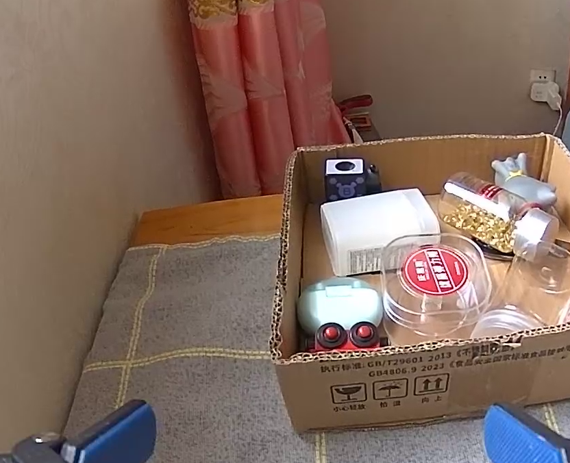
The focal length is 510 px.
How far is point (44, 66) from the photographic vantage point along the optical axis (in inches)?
14.20

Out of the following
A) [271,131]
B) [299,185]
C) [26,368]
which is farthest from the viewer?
[271,131]

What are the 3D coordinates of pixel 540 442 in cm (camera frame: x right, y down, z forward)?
(5.5, 4.5, 9.4)

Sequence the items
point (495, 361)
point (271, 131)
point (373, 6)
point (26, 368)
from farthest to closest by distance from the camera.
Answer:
point (373, 6) → point (271, 131) → point (26, 368) → point (495, 361)

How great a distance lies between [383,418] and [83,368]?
23.6 cm

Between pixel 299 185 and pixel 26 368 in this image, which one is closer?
pixel 26 368

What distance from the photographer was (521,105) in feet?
4.592

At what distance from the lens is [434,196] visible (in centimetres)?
47.5

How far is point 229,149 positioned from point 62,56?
0.412 meters

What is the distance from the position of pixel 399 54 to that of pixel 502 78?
315mm

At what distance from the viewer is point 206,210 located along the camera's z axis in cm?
52.9

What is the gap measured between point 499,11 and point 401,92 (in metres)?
0.376

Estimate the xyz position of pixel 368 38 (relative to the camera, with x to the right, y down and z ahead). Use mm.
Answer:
(221, -532, 1322)

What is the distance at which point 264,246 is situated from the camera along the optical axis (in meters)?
0.457

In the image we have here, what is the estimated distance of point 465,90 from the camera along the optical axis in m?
1.389

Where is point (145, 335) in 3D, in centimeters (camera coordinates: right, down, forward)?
(-11.2, 8.1, 39.1)

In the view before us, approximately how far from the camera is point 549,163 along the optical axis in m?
0.440

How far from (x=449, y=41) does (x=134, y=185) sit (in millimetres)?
1090

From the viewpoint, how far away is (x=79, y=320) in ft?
1.279

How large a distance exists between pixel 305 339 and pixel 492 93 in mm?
1302

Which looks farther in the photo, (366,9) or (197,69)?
(366,9)

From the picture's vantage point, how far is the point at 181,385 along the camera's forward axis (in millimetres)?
344
